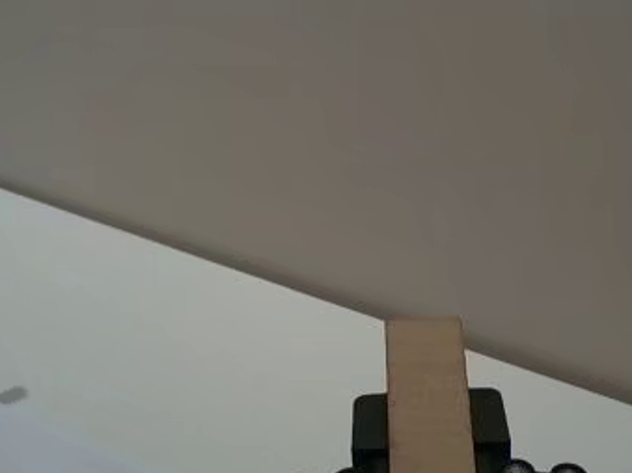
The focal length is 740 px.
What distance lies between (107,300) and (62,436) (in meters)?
0.090

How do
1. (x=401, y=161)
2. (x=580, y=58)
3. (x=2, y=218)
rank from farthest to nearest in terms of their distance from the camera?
(x=2, y=218), (x=401, y=161), (x=580, y=58)

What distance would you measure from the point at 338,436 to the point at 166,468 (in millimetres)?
78

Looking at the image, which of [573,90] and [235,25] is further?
[235,25]

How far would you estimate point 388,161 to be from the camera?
0.365m

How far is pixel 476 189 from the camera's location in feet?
1.140

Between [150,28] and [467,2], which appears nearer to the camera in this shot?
[467,2]

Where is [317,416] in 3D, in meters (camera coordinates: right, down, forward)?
(0.002, 0.088, 0.362)

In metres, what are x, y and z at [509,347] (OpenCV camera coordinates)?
(0.106, 0.060, 0.390)

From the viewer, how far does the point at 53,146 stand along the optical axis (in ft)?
1.608

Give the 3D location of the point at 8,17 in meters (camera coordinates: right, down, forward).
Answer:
(-0.177, -0.128, 0.448)

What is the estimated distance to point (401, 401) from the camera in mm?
154

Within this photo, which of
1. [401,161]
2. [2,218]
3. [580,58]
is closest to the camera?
[580,58]

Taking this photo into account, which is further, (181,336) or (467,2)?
(181,336)

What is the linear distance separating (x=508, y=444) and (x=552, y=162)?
0.653 feet

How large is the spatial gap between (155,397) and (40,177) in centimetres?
20.9

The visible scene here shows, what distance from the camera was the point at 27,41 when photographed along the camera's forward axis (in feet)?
1.482

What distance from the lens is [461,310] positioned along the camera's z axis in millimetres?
394

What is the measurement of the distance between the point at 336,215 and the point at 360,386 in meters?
0.093

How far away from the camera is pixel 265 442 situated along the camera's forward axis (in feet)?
1.152

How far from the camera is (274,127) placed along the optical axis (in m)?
0.390

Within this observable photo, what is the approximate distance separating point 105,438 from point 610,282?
0.249m

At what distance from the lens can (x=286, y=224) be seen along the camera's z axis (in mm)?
424
